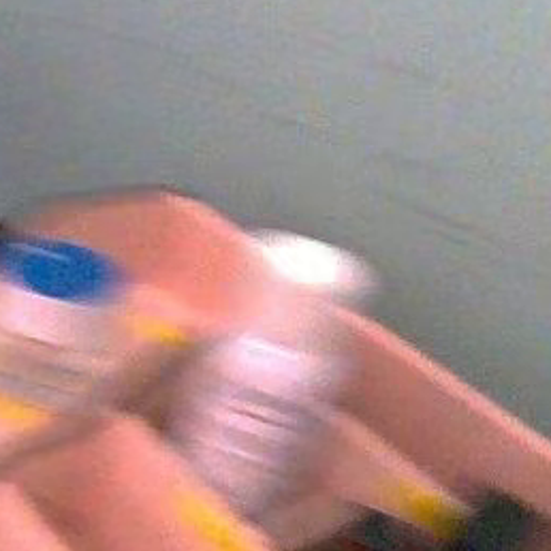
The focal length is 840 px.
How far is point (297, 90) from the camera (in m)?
0.461
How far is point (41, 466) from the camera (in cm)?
32.1
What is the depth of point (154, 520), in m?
0.328
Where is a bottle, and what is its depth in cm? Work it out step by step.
Pixel: (257, 396)
Edge pixels: (216, 490), (329, 246)
Size in pixels = √((329 - 216)² + (490 - 246)²) = 269 px
Real size ≈ 9.8 cm
Distance = focal length × real size / size in pixels = 840 × 9.8 / 269 = 30.6 cm
